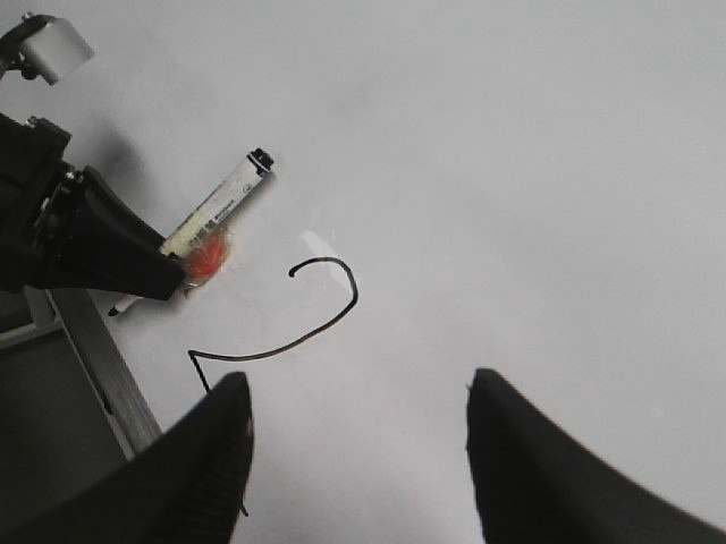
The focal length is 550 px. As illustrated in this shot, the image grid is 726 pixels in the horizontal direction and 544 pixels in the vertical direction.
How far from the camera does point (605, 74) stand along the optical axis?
0.273 metres

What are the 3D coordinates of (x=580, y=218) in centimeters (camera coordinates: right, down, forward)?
(10.0, -2.0, 26.1)

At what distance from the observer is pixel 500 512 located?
0.095 metres

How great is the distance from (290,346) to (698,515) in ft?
0.656

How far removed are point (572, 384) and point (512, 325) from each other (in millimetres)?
36

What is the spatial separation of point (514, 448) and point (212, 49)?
0.375 metres

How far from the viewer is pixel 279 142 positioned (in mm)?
346

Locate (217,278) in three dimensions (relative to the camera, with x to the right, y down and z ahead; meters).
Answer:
(-0.092, 0.011, 0.340)

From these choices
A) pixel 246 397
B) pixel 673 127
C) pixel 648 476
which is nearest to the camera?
pixel 246 397

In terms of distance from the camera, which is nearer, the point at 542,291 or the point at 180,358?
the point at 542,291

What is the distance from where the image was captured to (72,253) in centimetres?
27.3

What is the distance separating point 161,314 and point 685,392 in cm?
28.6

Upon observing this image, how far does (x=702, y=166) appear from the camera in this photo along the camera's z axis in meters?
0.245

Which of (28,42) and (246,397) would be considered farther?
(28,42)

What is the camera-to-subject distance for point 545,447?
0.083 meters

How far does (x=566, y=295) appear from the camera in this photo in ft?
0.839

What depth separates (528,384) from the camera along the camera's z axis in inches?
9.97

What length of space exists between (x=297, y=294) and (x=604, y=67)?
19.6 cm

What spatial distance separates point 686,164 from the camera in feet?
0.813

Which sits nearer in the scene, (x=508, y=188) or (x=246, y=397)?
(x=246, y=397)

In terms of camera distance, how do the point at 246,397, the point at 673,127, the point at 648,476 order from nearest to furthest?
the point at 246,397 < the point at 648,476 < the point at 673,127

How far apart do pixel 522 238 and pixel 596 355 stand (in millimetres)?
63

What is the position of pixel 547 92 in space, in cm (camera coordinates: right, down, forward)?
(9.1, -8.5, 28.3)
